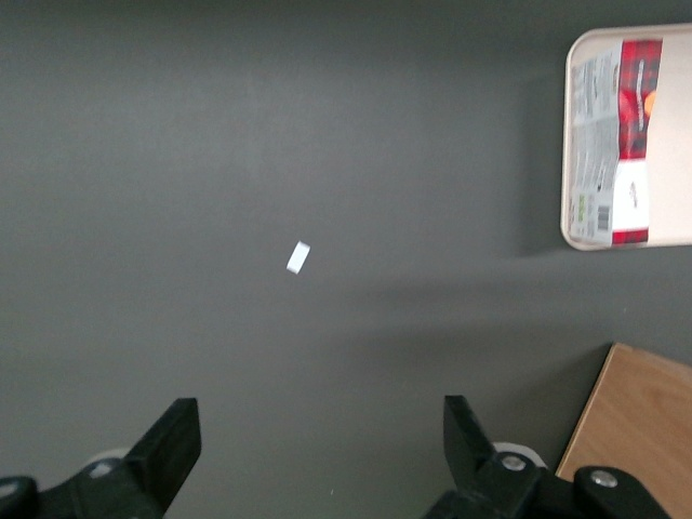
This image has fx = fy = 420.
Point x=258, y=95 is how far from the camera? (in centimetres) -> 51.8 cm
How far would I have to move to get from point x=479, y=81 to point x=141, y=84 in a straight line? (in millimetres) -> 419 mm
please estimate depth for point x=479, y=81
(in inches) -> 20.4 in
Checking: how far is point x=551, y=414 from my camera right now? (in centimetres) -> 59.9 cm
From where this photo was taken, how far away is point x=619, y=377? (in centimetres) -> 54.3 cm
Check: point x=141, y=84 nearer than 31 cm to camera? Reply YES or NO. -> NO
